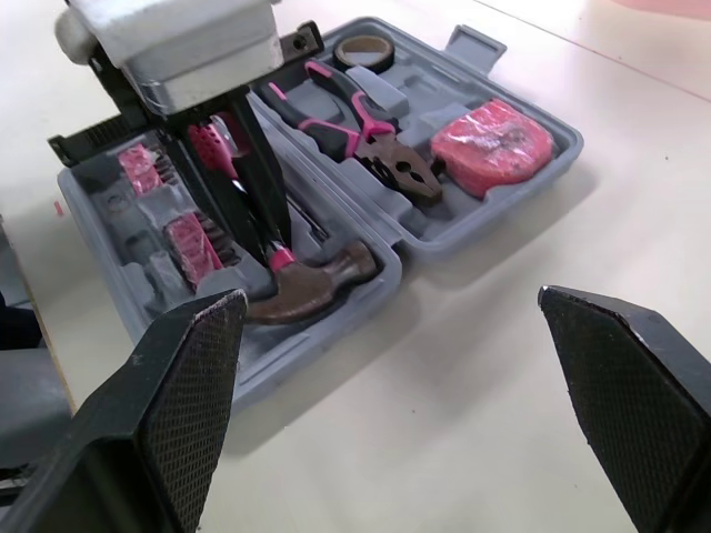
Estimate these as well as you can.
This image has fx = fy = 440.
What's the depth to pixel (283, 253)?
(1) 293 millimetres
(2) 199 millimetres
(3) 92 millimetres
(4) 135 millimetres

2

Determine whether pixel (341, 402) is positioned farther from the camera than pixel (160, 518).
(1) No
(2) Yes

2

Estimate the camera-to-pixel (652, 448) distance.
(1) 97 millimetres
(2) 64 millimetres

2

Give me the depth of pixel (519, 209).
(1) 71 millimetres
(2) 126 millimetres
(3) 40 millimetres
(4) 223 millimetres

4

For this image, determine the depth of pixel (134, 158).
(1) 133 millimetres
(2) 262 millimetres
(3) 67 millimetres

2

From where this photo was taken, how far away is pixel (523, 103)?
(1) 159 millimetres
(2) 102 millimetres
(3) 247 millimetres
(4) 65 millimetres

3

